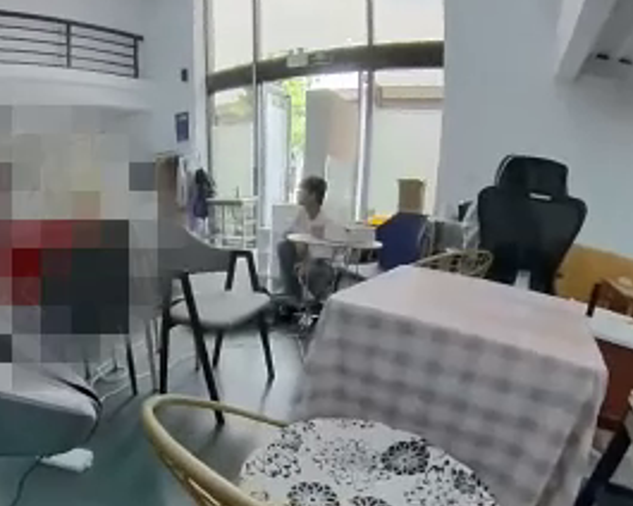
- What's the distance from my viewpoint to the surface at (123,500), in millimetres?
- about 812 millimetres
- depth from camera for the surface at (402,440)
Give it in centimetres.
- about 61.2 centimetres
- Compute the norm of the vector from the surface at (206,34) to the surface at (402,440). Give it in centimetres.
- about 622.3 centimetres
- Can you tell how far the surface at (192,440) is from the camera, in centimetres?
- about 116.4 centimetres
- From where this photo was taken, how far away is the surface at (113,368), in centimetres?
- about 160.5 centimetres
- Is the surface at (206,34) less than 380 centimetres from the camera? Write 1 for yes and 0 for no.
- 0
